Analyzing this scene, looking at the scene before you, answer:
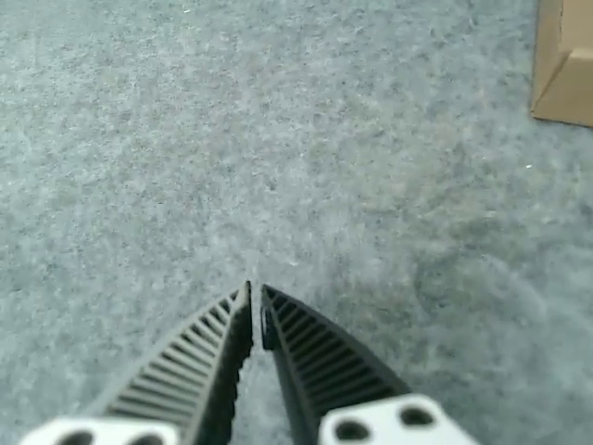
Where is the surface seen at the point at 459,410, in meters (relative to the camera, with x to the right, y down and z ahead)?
(0.060, 0.068, 0.153)

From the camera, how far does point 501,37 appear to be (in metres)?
0.235

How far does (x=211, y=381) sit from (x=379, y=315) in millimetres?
102

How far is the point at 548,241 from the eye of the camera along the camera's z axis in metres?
0.178

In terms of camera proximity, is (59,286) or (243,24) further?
(243,24)

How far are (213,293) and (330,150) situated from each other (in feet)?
0.296

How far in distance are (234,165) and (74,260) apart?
0.289ft

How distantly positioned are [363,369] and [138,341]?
4.83 inches

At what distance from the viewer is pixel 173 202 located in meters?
0.206

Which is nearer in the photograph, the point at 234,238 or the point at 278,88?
the point at 234,238

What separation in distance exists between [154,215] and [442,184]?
0.138 metres

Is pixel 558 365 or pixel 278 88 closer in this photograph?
pixel 558 365

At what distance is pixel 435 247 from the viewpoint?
181 mm

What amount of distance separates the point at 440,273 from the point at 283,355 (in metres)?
0.103

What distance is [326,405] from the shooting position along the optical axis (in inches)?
3.10

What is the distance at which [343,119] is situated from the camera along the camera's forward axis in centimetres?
21.9

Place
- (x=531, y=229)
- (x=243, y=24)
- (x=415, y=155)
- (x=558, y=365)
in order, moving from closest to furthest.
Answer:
(x=558, y=365)
(x=531, y=229)
(x=415, y=155)
(x=243, y=24)

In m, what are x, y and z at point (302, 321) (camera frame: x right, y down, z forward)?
(0.002, 0.024, 0.103)

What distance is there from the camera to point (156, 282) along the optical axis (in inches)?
7.41

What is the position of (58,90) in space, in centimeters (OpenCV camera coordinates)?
(-14.1, -7.9, 25.1)

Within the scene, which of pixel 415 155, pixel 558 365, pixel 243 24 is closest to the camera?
pixel 558 365

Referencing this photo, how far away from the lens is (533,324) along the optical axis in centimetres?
16.4

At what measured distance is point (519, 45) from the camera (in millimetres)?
231
